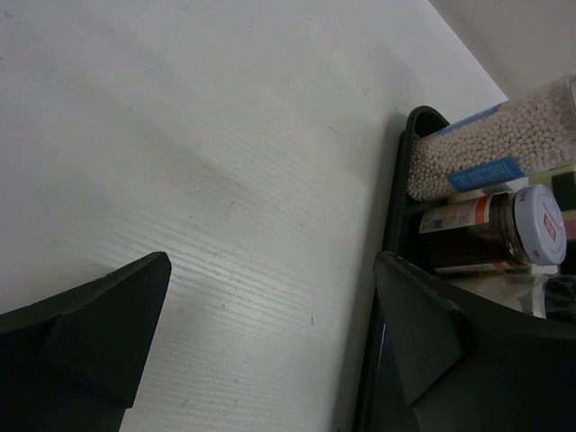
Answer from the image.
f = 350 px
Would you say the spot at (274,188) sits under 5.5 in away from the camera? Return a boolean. False
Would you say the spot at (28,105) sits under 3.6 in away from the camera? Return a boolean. False
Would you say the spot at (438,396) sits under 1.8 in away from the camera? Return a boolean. False
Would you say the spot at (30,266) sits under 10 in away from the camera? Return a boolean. True
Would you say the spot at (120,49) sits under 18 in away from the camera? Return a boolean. True
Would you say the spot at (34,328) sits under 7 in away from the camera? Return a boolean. True
